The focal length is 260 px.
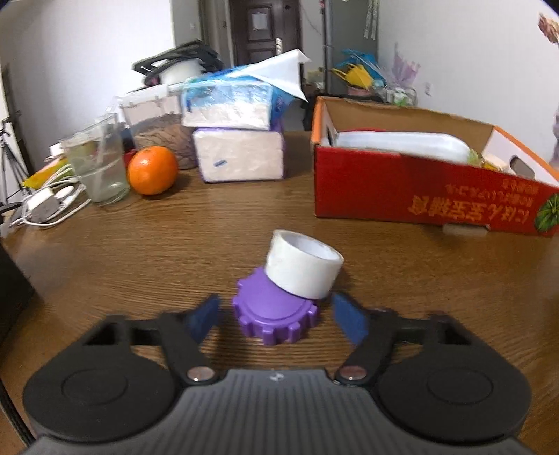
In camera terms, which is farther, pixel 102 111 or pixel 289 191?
pixel 102 111

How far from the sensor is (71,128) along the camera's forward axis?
7.221ft

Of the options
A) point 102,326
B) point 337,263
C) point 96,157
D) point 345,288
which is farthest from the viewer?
point 96,157

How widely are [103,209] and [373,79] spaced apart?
2.40 meters

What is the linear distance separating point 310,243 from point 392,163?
0.300 feet

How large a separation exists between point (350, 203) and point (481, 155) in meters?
0.35

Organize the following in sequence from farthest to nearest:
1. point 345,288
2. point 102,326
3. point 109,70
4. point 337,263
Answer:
point 109,70 → point 345,288 → point 337,263 → point 102,326

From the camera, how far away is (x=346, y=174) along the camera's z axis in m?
0.20

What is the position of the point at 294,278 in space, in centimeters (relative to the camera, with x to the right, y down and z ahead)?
(0.9, 2.5, 14.4)

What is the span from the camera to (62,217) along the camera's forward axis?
27.5 cm

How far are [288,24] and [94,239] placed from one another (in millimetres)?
4490

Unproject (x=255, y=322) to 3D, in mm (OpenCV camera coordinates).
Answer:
(-13, 50, 140)

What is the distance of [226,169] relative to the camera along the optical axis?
0.29 metres

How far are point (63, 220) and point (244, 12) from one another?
4.51 m

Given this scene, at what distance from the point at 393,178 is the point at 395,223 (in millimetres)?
48

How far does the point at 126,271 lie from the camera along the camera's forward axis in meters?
0.20

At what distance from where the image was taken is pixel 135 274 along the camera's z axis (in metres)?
0.19

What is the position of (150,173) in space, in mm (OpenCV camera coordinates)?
(-144, -67, 264)

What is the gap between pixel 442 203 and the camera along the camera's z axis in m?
0.20

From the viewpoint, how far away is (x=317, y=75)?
3557 millimetres

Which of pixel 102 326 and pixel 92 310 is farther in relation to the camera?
pixel 92 310

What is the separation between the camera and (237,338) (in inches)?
5.86

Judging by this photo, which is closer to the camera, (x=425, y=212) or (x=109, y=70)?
(x=425, y=212)
